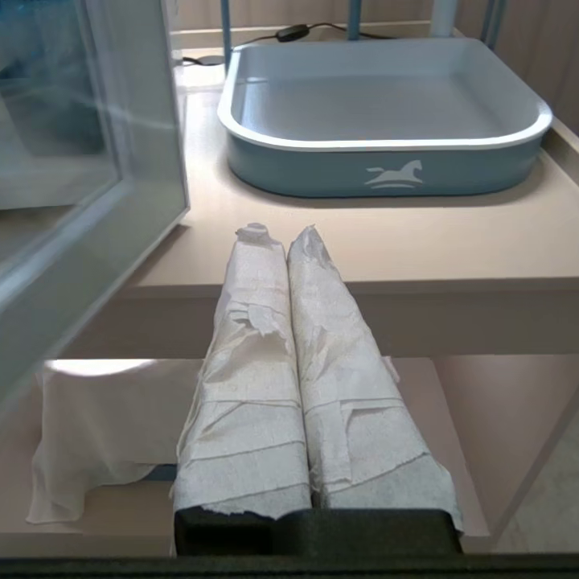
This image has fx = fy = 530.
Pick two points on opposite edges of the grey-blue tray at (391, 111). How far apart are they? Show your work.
Actual span ≈ 34.3 cm
Opposite edges: (219, 115), (550, 109)
Span in pixels = √((550 - 219)² + (115 - 109)²) = 331 px
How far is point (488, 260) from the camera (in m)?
0.45
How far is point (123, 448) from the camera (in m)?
0.77
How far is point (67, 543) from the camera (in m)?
0.81
